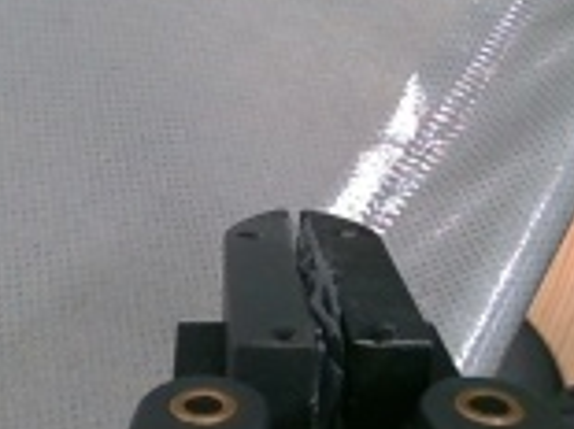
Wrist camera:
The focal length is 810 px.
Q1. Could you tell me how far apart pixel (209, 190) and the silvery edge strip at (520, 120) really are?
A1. Pixel (209, 190) and the silvery edge strip at (520, 120) sit about 5.5 cm from each other.

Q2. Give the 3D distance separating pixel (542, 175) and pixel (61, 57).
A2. Pixel (542, 175) and pixel (61, 57) sit about 8.1 cm from each other.

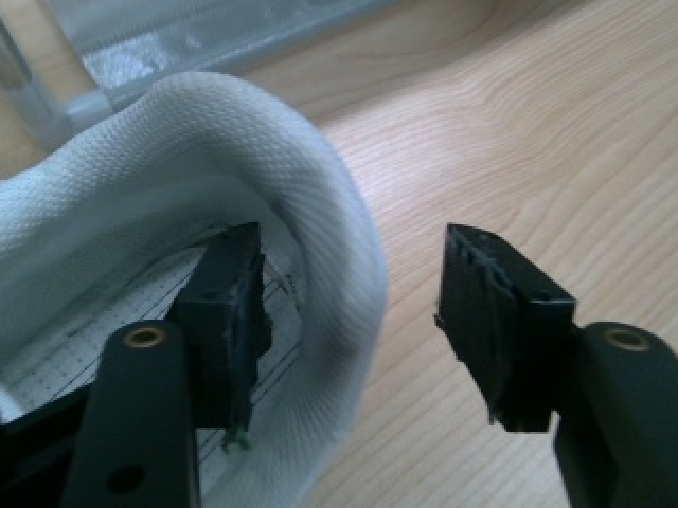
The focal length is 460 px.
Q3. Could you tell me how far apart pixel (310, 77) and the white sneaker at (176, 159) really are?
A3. Pixel (310, 77) and the white sneaker at (176, 159) sit about 9.6 cm from each other.

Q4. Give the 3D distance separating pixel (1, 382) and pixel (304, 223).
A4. Pixel (1, 382) and pixel (304, 223) sit about 9.5 cm from each other.

